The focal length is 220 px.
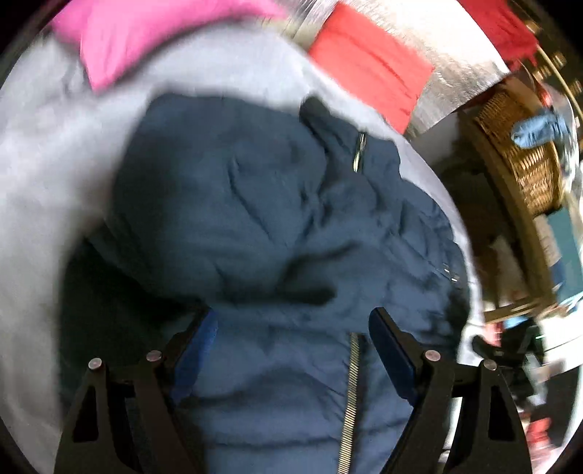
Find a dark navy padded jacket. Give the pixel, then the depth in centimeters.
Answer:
(255,204), 14.9 centimeters

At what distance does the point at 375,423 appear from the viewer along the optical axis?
0.14 meters

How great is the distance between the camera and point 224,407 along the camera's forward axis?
0.361ft

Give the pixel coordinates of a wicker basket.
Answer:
(521, 160)

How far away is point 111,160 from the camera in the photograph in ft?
0.47

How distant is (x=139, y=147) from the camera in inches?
5.39

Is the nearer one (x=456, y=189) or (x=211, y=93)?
(x=211, y=93)

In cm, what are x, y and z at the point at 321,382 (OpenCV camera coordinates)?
(2.3, 10.2, 14.9)

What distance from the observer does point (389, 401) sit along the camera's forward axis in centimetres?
15.9

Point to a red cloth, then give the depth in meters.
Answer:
(371, 69), 0.450 meters

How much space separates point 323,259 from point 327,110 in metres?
0.20

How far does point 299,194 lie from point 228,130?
0.335 ft

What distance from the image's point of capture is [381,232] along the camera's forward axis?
17.7 cm

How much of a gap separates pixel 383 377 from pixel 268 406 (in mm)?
110

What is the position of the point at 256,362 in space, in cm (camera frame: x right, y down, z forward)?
(-2.3, 7.5, 13.4)

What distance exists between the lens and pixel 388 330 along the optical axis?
90mm

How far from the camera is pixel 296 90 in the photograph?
0.32 metres

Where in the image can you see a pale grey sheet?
(47,175)

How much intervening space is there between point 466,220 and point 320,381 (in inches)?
40.94

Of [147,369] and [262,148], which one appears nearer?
[147,369]

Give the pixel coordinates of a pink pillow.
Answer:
(138, 40)
